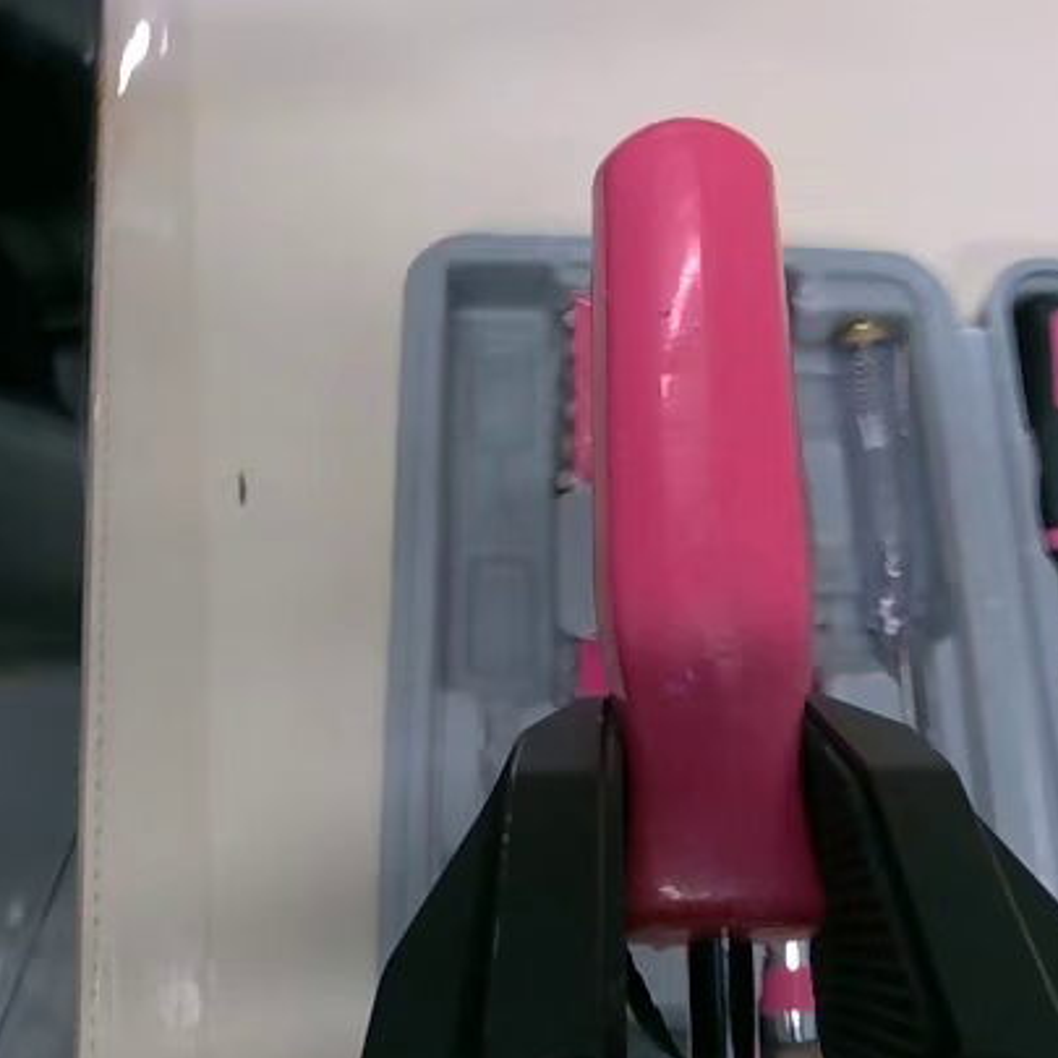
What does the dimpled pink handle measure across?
about 2.0 cm

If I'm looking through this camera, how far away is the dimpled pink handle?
about 9.3 cm

